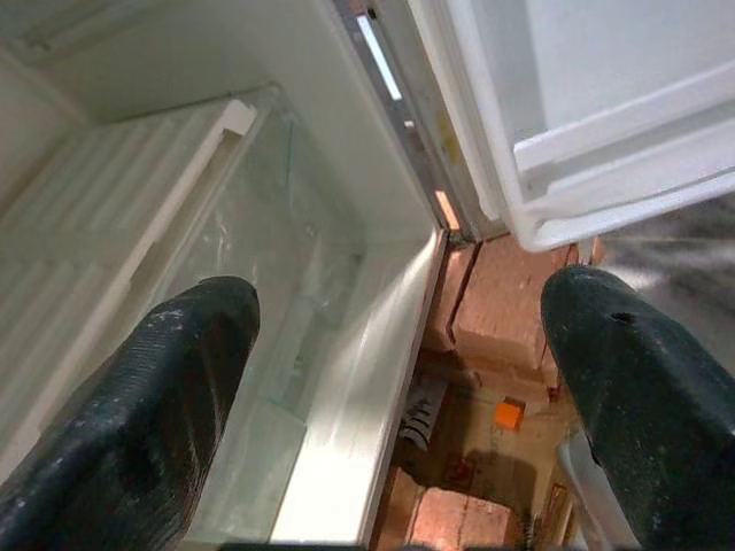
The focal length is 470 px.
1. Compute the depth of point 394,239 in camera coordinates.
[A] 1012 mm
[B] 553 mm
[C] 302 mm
[B]
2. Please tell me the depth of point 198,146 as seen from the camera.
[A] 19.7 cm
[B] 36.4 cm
[B]
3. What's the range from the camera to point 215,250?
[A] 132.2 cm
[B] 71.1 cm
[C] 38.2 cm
[C]
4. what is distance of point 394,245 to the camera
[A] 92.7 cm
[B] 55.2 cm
[B]
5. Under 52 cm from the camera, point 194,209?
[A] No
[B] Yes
[B]
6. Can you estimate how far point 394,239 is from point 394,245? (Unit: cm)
0.7 cm.
